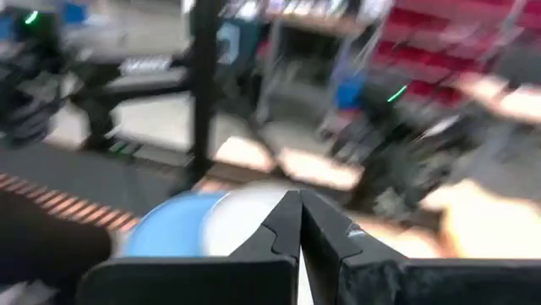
How much farther away does the spot at pixel <421, 82> sit than the spot at pixel <233, 41>?
Just about 80.3 centimeters.
Am I right that the spot at pixel <481, 167> is closer to the camera than the spot at pixel <335, 291>, or not? True or false?
False
Is the spot at pixel <409, 123> more remote from the camera than the spot at pixel <88, 124>? True or false?
False
Judging from the image, how far is the spot at pixel <344, 283> from the spot at pixel <335, 291>?
About 0.7 centimeters, straight-line.
